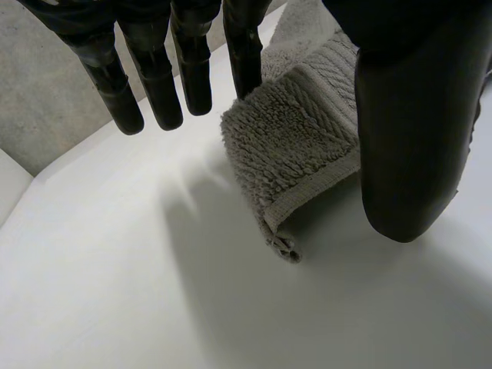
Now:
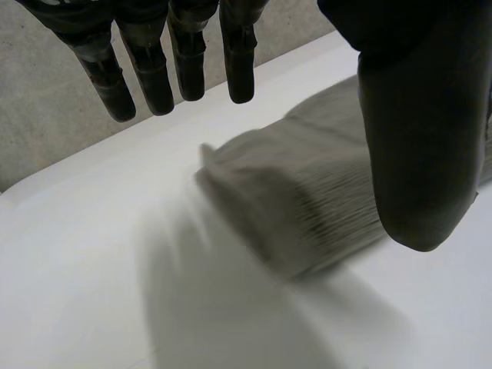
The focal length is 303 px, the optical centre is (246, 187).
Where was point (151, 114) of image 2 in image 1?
hidden
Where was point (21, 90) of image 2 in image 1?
[34, 74]
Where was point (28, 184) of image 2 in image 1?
[55, 165]
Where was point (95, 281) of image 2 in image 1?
[112, 227]
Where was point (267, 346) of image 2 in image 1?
[277, 251]
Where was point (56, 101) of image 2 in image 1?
[68, 81]
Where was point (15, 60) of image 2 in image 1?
[23, 44]
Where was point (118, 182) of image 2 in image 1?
[131, 144]
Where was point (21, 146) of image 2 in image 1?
[44, 130]
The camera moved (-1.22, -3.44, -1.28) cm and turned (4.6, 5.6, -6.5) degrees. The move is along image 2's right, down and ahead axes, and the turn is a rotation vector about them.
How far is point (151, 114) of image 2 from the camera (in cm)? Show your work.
Match in image 1: hidden, so can't triangulate
Depth by eye ≈ 62.0 cm
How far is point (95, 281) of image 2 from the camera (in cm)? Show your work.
Match in image 1: (112, 227)
Lens distortion: small
Corrected for the turn = (112, 227) rotated by (-4.6, -5.6, 6.5) degrees = (68, 236)
Disparity in y = 236 − 281 = -45 px
Pixels from centre = 236 − 187 = 49 px
Depth = (focal length × move down − pixels from centre × move ahead) ÷ disparity = (303 × (-3.44) − 49 × (-1.28)) ÷ (-45) = (-1042.32 − (-62.72)) ÷ (-45) = -979.6 ÷ (-45) = 21.8 cm
